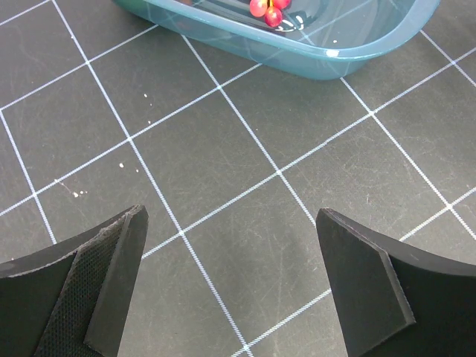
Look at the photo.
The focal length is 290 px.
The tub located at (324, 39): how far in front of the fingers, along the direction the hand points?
Along the gripper's pointing direction, the tub located at (324, 39) lies ahead of the fingertips by 23.0 centimeters.

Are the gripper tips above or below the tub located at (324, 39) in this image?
The gripper tips appear below the tub located at (324, 39) in the image.

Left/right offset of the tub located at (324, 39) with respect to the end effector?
The side offset from the fingertips to the tub located at (324, 39) works out to 9.7 centimeters to the right.

